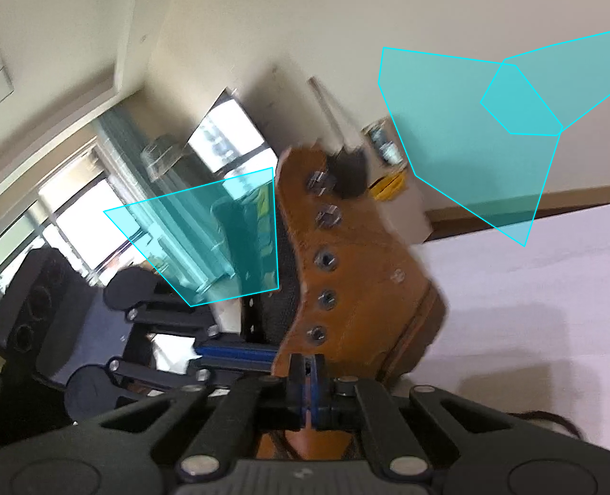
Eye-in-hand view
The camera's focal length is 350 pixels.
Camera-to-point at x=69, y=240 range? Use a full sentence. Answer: The camera sees the point at x=69, y=240 at a depth of 3.38 m.
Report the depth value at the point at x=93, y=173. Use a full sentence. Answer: From where the picture was taken, the point at x=93, y=173 is about 3.99 m away.
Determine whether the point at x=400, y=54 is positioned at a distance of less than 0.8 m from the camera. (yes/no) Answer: no
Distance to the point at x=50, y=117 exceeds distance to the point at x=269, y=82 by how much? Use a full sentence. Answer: Measured from the camera, the point at x=50, y=117 sits behind the point at x=269, y=82 by 0.64 m.
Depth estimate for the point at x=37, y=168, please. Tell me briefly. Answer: The point at x=37, y=168 is at a depth of 3.00 m.
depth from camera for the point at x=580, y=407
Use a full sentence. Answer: From the viewpoint of this photo, the point at x=580, y=407 is 0.14 m away.
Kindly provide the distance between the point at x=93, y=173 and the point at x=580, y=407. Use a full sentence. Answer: distance from the point at x=93, y=173 to the point at x=580, y=407 is roughly 4.96 m
